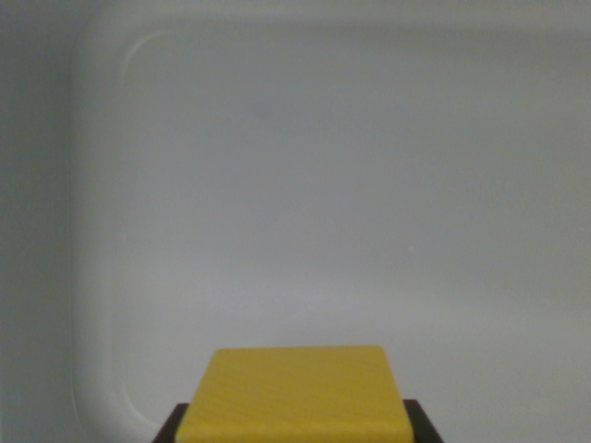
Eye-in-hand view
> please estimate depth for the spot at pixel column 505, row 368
approximately 47.8 centimetres
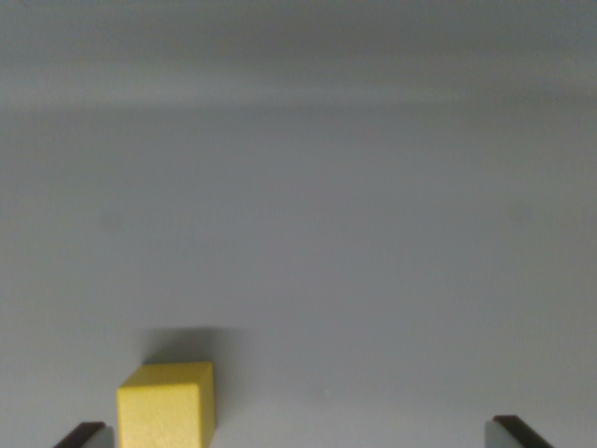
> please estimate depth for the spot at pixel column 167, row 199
approximately 34.1 centimetres
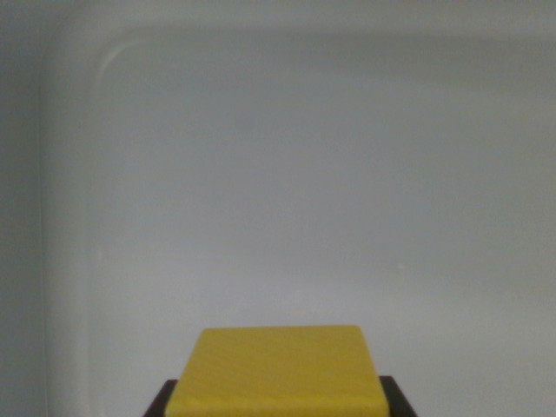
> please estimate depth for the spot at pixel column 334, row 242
approximately 41.6 centimetres
